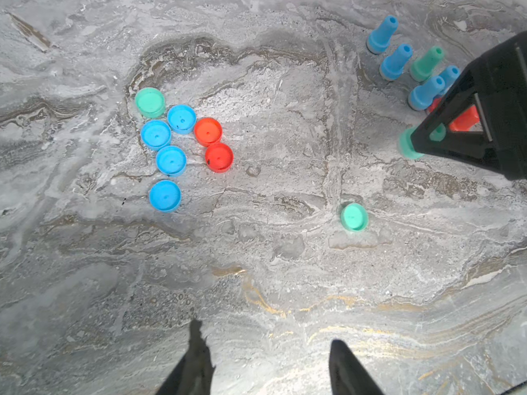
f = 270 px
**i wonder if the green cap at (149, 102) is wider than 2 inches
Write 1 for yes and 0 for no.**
0

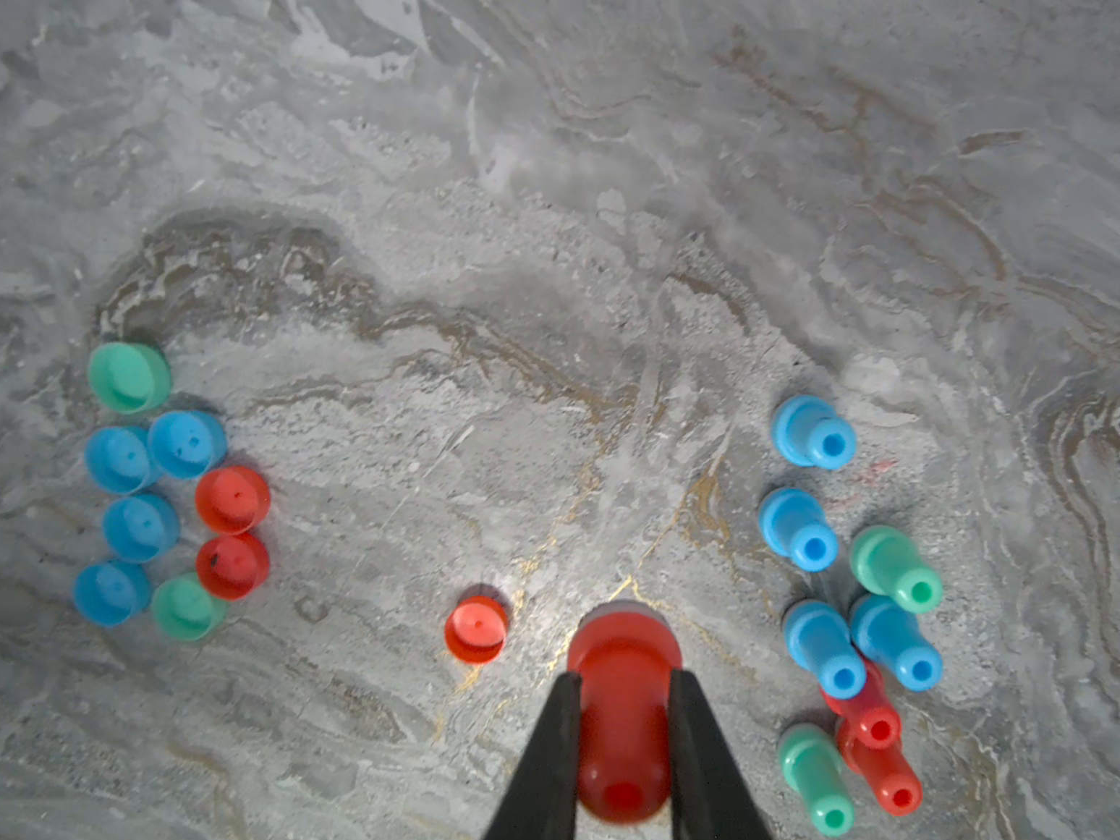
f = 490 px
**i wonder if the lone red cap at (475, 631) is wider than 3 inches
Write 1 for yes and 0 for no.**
0

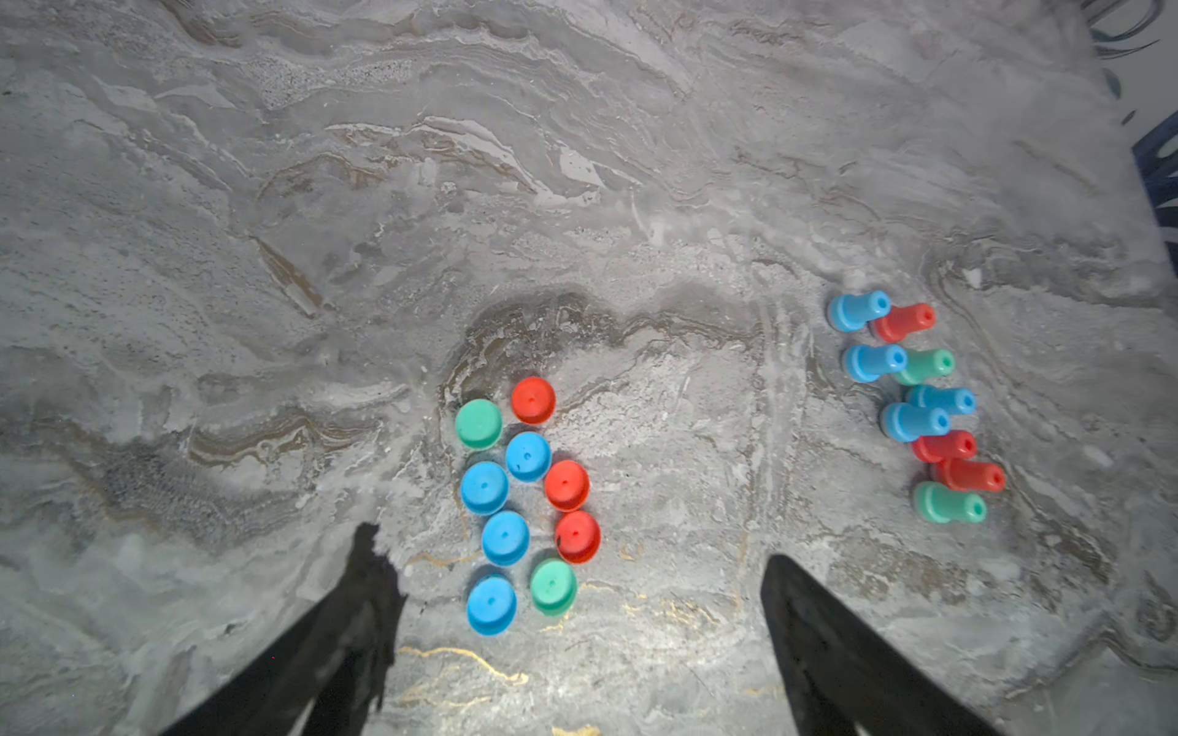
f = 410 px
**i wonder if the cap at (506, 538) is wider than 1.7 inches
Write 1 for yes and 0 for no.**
0

